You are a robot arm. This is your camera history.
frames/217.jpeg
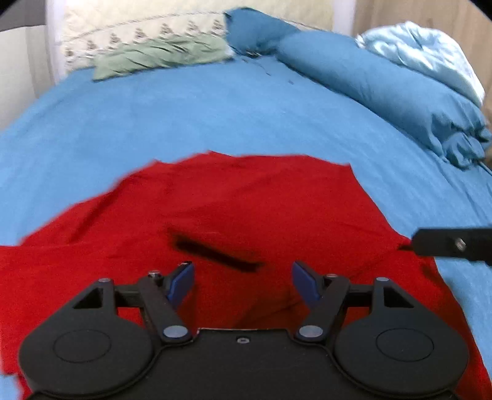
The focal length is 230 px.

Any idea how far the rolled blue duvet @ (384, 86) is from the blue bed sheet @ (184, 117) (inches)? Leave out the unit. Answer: 19.9
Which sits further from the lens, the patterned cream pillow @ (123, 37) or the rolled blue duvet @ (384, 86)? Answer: patterned cream pillow
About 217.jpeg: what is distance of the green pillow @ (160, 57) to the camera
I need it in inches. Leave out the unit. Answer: 30.2
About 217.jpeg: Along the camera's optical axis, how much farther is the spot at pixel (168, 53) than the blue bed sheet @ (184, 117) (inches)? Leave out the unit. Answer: 13.9
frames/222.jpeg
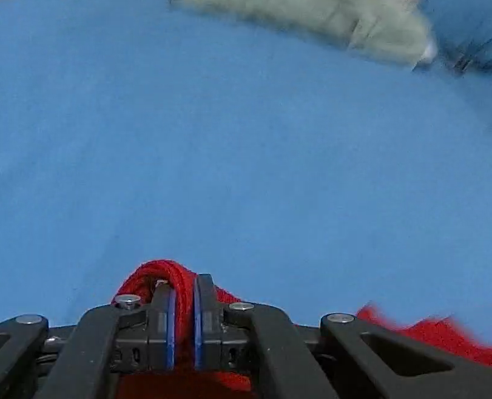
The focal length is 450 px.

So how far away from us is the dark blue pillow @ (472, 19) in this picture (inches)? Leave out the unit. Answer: 44.6
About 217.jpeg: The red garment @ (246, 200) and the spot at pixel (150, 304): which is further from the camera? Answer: red garment @ (246, 200)
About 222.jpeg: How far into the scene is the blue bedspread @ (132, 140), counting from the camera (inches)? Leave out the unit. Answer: 16.8
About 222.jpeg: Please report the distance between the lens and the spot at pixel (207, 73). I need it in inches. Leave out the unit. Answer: 24.5
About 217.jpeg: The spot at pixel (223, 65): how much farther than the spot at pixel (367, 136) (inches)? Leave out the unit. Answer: 15.5
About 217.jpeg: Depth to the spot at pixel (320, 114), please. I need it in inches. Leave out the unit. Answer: 19.0
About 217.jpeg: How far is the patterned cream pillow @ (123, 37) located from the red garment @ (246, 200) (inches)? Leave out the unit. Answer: 53.1
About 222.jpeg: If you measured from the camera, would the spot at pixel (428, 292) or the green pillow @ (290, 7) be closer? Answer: spot at pixel (428, 292)
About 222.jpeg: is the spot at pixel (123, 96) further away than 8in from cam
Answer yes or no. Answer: Yes.
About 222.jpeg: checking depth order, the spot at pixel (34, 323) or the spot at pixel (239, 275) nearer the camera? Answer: spot at pixel (34, 323)
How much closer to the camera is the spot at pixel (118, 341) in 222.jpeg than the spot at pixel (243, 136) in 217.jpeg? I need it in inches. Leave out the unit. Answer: 10.9
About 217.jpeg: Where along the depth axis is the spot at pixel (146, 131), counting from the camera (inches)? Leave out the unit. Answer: 14.7
